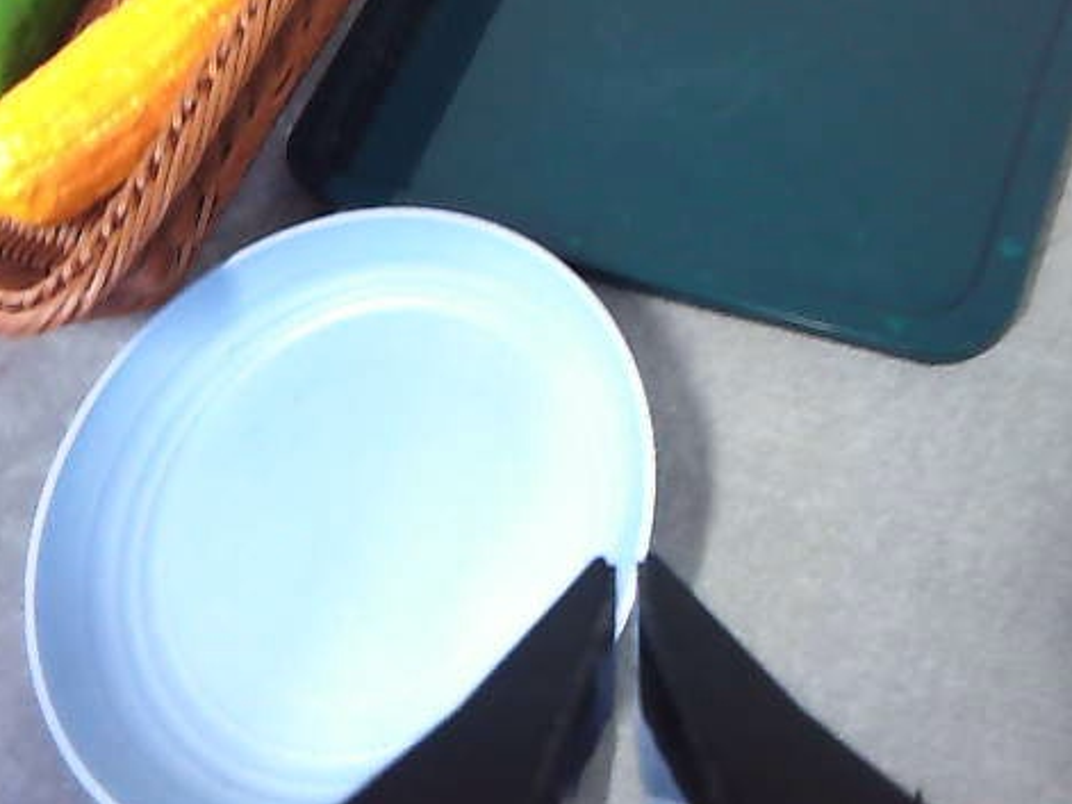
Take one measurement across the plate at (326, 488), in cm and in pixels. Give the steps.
True size ≈ 19.4 cm
Opposite edges: (39, 700), (611, 319)
Apparent size = √((611 - 39)² + (700 - 319)²) = 687 px
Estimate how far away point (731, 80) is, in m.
0.364
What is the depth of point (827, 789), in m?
0.072
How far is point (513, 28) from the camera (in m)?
0.401
